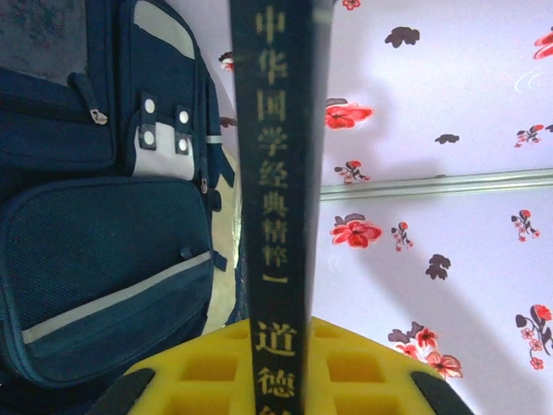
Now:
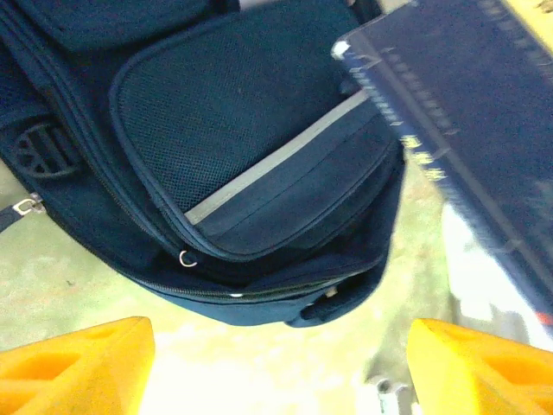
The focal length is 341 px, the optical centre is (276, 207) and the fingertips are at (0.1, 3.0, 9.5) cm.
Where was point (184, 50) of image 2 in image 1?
[83, 192]
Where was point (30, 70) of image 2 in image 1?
out of view
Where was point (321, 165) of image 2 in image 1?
[149, 309]
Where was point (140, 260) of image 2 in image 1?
out of view
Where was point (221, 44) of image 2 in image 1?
[111, 196]
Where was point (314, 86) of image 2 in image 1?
[164, 246]
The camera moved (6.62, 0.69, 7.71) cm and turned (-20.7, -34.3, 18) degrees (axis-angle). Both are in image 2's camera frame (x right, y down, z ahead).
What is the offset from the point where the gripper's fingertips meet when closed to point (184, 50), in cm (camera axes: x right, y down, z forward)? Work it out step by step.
Match in image 1: (83, 192)
Lens distortion: small
Corrected for the turn = (83, 192) rotated by (20.7, 34.3, -18) degrees = (285, 97)
Disparity in x = 285 − 184 = 101 px
Pixels from centre = 285 − 276 = 9 px
Depth = (focal length × move right − pixels from centre × move ahead) ÷ disparity = (341 × 6.62 − 9 × 7.71) ÷ 101 = (2257.42 − 69.39) ÷ 101 = 2188.03 ÷ 101 = 21.7 cm
Right of the camera = (x − centre x) × depth ÷ focal length = (184 − 276) × 21.7 ÷ 341 = -5.9 cm
Down from the camera = (y − centre y) × depth ÷ focal length = (50 − 207) × 21.7 ÷ 341 = -10.0 cm
Offset = (right, down, depth) − fingertips = (-5.9, -10.0, 21.7) − (0.1, 3.0, 9.5) = (-6.0, -13.0, 12.2) cm
Is that point where the fingertips would close? no
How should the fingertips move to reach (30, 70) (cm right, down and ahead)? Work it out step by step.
Match in image 1: out of view, so can't triangulate
Estimated depth ≈ 18.6 cm
Right of the camera ≈ -13.6 cm
Down from the camera ≈ -7.6 cm
Offset = (right, down, depth) − fingertips = (-13.6, -7.6, 18.6) − (0.1, 3.0, 9.5) = (-13.7, -10.6, 9.1) cm
Is that point where the fingertips would close? no
